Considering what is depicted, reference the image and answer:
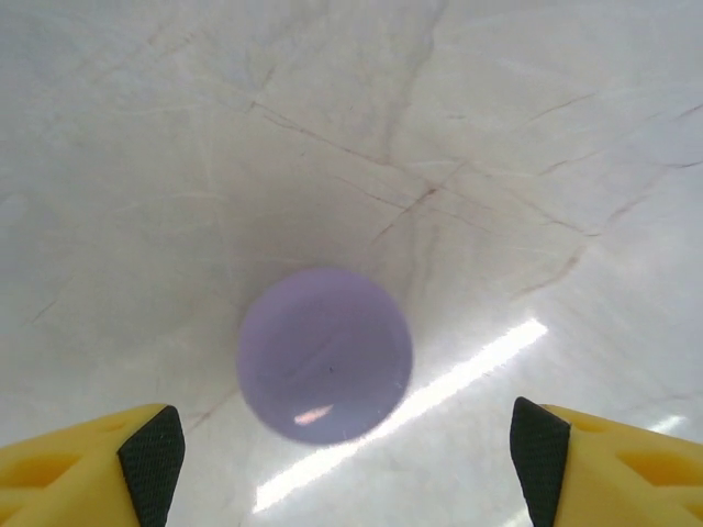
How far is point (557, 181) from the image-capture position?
138 mm

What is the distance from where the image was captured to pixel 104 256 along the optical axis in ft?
0.394

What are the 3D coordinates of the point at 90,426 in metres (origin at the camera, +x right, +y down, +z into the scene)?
(-0.046, 0.029, 0.076)

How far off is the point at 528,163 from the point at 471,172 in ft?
0.064

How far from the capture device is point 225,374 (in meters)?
0.129

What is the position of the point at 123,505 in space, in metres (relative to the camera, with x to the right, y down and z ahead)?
(-0.036, 0.039, 0.070)

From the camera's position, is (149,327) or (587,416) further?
(149,327)

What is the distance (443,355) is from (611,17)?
120 millimetres

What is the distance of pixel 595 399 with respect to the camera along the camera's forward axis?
149 millimetres

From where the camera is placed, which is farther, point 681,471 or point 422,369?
point 422,369

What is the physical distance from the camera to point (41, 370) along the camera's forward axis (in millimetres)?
121

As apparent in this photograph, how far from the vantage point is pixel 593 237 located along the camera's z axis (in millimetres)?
142

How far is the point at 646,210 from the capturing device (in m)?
0.144

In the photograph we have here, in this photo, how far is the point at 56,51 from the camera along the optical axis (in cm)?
11.3

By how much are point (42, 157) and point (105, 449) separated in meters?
0.086

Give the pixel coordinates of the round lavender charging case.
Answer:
[324,356]

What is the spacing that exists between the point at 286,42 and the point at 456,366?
4.36 inches

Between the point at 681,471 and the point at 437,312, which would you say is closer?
the point at 681,471
